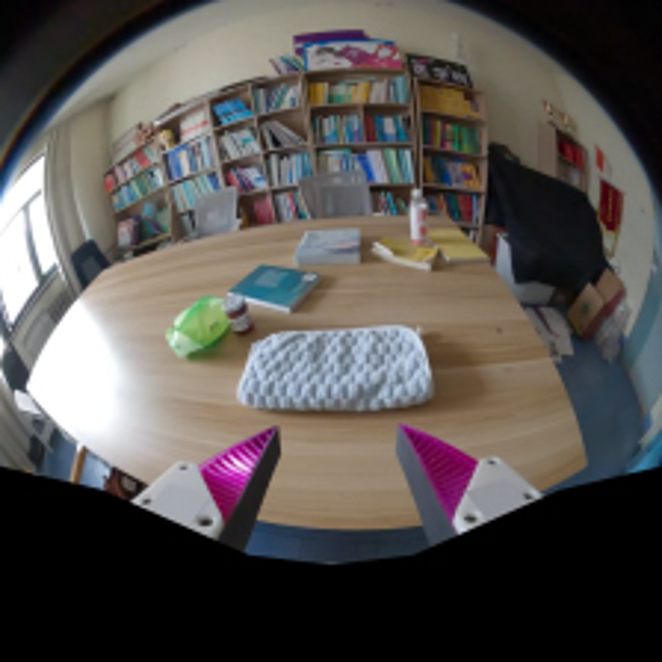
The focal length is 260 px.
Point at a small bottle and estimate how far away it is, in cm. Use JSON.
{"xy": [418, 217], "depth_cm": 77.2}
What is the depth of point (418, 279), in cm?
71.0
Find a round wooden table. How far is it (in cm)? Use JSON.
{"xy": [178, 400], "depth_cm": 48.1}
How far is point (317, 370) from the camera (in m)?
0.464
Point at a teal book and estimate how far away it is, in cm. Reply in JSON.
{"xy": [276, 288], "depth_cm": 71.6}
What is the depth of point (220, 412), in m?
0.457
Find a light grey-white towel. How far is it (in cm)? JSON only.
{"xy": [335, 367], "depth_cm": 46.5}
